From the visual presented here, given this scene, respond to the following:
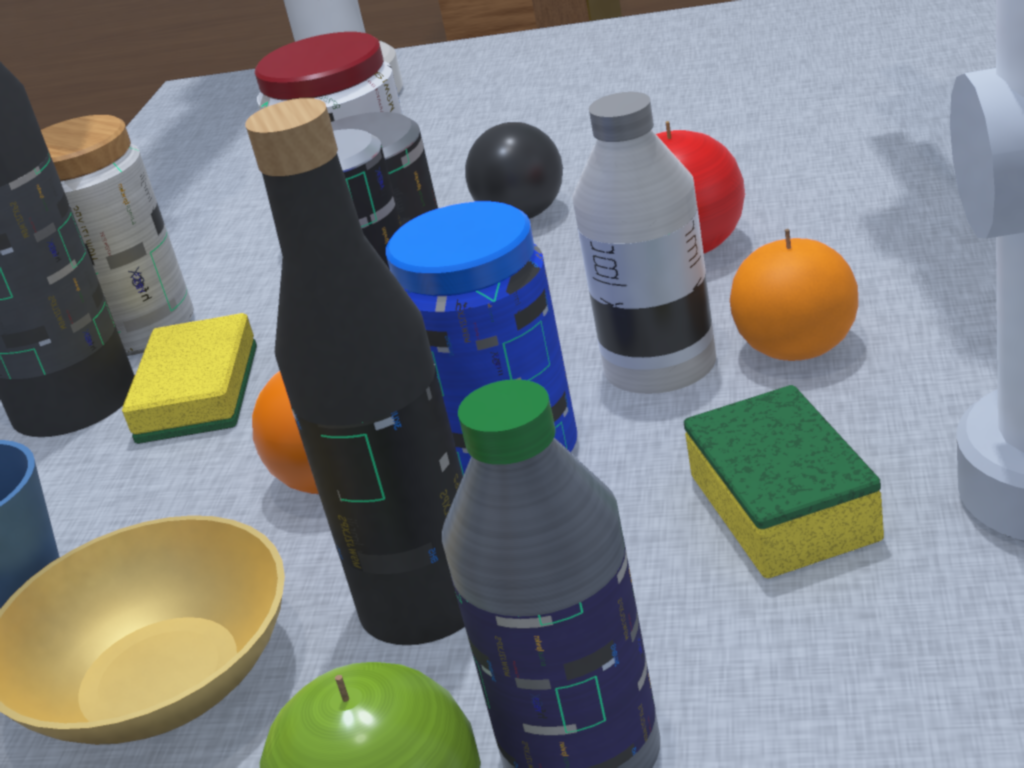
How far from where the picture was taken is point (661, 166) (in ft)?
2.28

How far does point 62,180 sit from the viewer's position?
0.83 metres

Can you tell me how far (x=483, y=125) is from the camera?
110.4 cm

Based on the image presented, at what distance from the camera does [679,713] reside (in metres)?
0.55

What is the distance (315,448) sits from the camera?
571mm

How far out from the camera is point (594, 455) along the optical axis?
70.9 cm

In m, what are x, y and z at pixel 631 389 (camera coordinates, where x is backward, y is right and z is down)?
(-0.749, 0.062, 0.003)

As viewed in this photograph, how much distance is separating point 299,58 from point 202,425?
0.854ft

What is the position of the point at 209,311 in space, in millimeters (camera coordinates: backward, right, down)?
(-922, -194, -46)

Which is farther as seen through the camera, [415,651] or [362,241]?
[415,651]

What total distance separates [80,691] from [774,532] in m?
0.30

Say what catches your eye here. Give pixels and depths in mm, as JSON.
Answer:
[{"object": "bowl", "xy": [139, 629], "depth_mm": 653}]

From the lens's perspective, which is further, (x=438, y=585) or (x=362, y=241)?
(x=438, y=585)

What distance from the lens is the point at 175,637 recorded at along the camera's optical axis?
64.4cm

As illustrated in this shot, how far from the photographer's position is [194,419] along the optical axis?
2.593ft

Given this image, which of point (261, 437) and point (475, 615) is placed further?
point (261, 437)

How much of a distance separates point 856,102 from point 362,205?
1.398 ft

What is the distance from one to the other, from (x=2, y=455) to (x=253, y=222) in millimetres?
388
